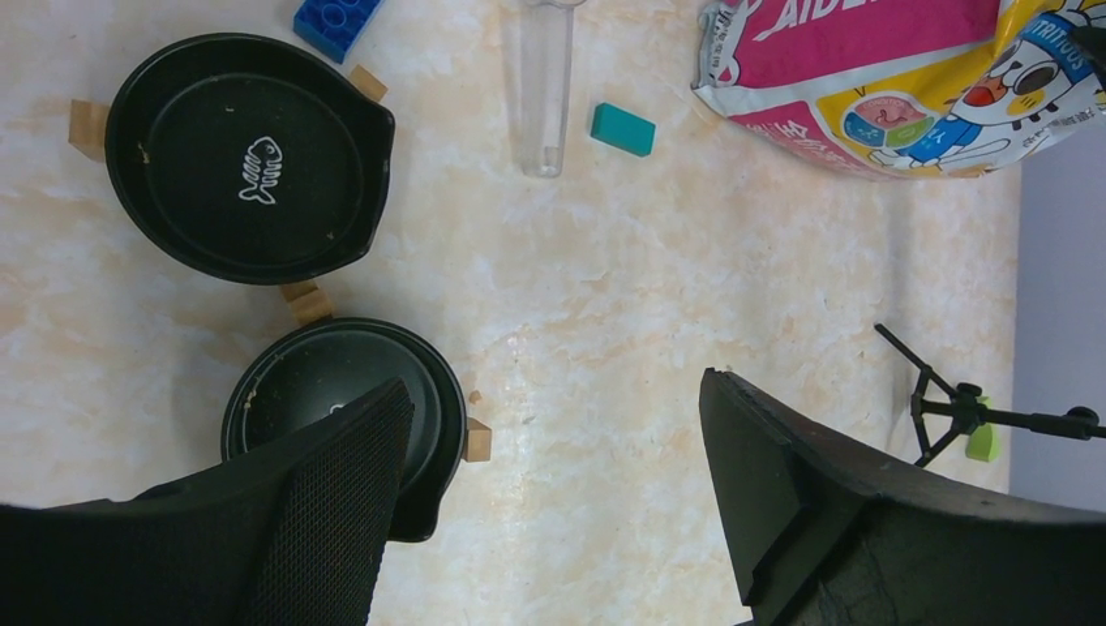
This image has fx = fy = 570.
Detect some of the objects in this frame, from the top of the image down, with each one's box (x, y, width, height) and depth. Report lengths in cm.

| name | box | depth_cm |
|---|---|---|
| clear plastic scoop | [522, 0, 65, 177] | 41.0 |
| pink snack bag | [695, 0, 411, 179] | 38.1 |
| black bowl | [106, 34, 288, 250] | 30.6 |
| wooden block | [350, 65, 37, 38] | 31.4 |
| wooden block | [69, 99, 41, 64] | 25.9 |
| blue toy brick | [591, 103, 65, 53] | 43.0 |
| wooden block | [280, 280, 54, 46] | 30.6 |
| black bowl | [222, 318, 245, 225] | 32.6 |
| black tripod | [875, 323, 231, 144] | 56.4 |
| green block | [965, 398, 35, 65] | 67.8 |
| wooden block | [463, 417, 30, 46] | 35.1 |

